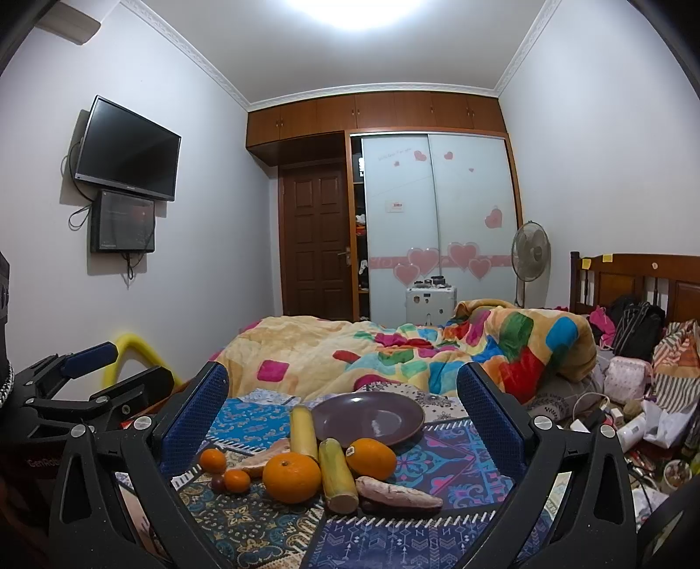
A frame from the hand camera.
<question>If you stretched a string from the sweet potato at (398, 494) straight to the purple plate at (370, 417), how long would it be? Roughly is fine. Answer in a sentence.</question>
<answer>The estimated distance from the purple plate at (370, 417) to the sweet potato at (398, 494) is 0.2 meters.</answer>
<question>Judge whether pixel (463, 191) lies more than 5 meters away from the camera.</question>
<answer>no</answer>
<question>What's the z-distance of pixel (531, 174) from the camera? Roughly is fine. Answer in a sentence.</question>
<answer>Pixel (531, 174) appears at a camera distance of 1.7 meters.</answer>
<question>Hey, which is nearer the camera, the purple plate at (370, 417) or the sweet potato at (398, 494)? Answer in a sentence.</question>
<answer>In this photo, of the purple plate at (370, 417) and the sweet potato at (398, 494), the one closer to the camera is the sweet potato.</answer>
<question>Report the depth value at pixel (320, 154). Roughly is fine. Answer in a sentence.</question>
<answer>The estimated depth of pixel (320, 154) from the camera is 2.7 meters.</answer>
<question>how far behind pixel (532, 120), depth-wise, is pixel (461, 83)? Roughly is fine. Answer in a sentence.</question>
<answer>Taking pixel (532, 120) as the reference, pixel (461, 83) is farther away by 0.4 meters.</answer>
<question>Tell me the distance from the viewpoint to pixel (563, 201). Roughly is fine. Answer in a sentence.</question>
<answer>The distance between the camera and pixel (563, 201) comes out to 1.3 meters.</answer>
